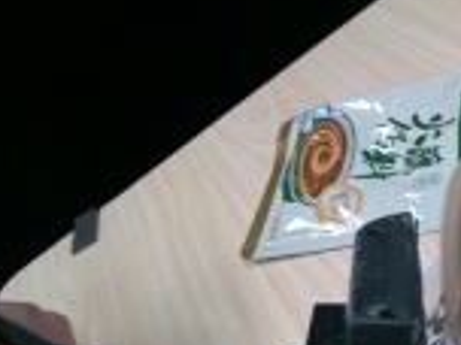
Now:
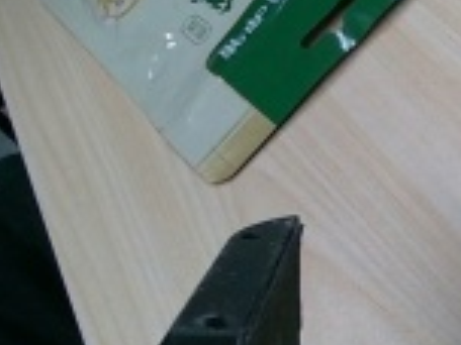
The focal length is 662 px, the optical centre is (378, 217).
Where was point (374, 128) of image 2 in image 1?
out of view
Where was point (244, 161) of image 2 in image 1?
out of view
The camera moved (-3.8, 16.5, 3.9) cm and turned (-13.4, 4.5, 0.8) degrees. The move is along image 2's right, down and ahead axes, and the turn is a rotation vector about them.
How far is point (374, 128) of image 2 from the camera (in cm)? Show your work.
In image 1: out of view, so can't triangulate
Depth by eye ≈ 19.3 cm
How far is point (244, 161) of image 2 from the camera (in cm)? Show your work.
In image 1: out of view, so can't triangulate
Depth by eye ≈ 20.8 cm
